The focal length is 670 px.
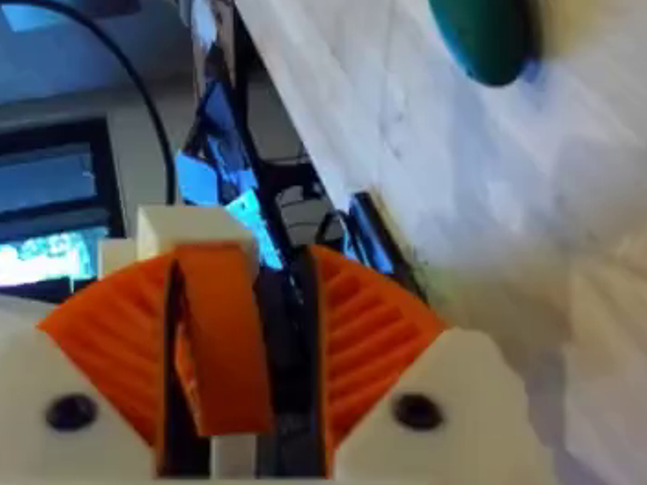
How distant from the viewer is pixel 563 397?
0.320 metres

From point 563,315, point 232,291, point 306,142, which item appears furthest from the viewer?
point 306,142

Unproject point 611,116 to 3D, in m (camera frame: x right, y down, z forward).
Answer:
(0.103, -0.046, 0.260)

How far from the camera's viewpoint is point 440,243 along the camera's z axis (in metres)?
0.414

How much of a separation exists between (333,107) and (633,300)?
0.341 m

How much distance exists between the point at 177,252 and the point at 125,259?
67 mm

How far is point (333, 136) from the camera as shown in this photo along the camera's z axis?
1.886ft

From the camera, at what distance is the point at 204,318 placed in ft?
0.591

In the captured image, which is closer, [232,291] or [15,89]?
[232,291]

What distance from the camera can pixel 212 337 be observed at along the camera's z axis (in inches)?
6.96

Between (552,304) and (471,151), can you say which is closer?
(552,304)

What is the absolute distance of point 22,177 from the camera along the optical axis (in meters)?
3.341

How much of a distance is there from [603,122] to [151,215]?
6.70 inches

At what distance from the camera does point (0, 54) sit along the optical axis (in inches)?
121.99

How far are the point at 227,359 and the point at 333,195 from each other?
0.434m

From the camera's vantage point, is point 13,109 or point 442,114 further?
point 13,109

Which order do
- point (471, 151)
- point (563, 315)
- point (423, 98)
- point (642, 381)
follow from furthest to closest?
point (423, 98) → point (471, 151) → point (563, 315) → point (642, 381)

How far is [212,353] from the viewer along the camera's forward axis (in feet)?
0.571

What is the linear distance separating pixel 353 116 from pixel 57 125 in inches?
131.73

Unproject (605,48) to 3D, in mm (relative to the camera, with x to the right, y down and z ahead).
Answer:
(100, -70, 257)

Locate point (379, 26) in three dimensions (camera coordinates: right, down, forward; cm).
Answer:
(3.5, -14.1, 44.5)

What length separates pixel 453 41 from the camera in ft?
0.972

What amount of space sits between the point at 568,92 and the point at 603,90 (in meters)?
0.019
